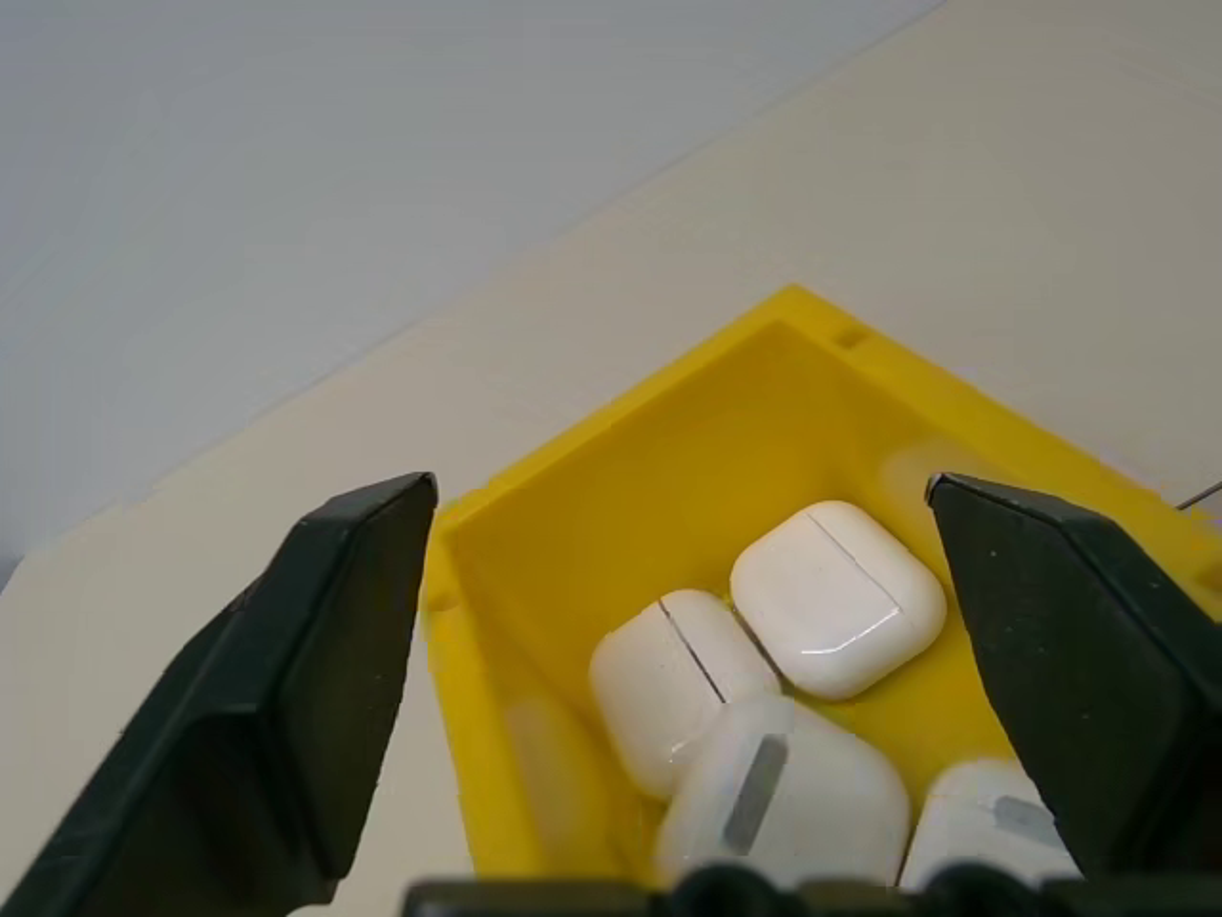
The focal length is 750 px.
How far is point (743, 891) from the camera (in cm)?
4.8
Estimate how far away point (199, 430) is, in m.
0.490
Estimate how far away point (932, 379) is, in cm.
15.5
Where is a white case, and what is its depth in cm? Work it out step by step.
Position in the image: (837, 600)
Edge pixels: (787, 522), (890, 671)
Size in pixels = √((890 - 787)² + (671 - 522)²) = 181 px
True size ≈ 4.8 cm
Depth = focal length × true size / size in pixels = 750 × 4.8 / 181 = 19.9 cm
